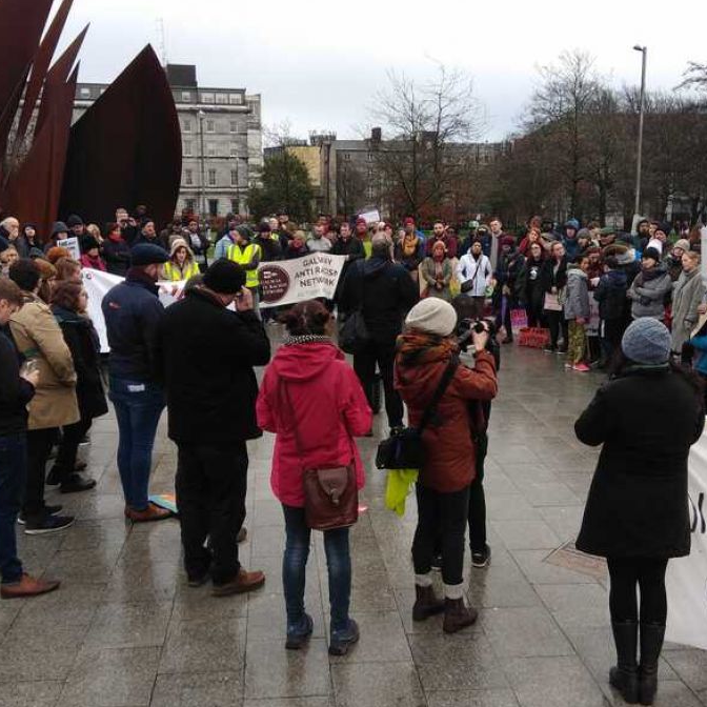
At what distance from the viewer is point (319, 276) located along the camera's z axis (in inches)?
386

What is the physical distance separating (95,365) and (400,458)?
324cm

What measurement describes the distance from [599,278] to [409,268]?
3.06m

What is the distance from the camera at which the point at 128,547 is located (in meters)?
5.06

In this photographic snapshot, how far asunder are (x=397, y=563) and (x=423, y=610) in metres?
0.72

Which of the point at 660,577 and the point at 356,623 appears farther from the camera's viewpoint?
the point at 356,623

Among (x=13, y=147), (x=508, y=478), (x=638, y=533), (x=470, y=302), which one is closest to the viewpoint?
(x=638, y=533)

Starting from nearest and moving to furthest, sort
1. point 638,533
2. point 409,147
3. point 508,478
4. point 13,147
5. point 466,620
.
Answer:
point 638,533 → point 466,620 → point 508,478 → point 13,147 → point 409,147

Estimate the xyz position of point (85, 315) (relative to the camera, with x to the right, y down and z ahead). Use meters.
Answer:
(-2.16, -0.31, 6.00)

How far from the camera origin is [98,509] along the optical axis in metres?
5.75

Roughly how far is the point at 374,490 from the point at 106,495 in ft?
7.07

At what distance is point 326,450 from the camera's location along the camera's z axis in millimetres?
3564

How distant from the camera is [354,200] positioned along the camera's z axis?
55.8m

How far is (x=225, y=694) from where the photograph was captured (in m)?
3.47

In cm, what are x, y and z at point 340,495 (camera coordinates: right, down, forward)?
(-6, 67, 356)

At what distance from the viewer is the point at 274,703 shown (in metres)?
3.41

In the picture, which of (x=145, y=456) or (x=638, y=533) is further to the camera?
(x=145, y=456)

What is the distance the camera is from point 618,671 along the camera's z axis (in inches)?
136

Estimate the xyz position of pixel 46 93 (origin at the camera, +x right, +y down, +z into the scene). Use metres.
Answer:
(-7.59, -6.44, 18.25)

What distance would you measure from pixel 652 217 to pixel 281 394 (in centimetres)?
5447

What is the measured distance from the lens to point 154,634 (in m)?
3.98

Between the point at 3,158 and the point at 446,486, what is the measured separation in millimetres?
17425

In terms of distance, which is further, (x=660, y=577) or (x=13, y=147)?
(x=13, y=147)
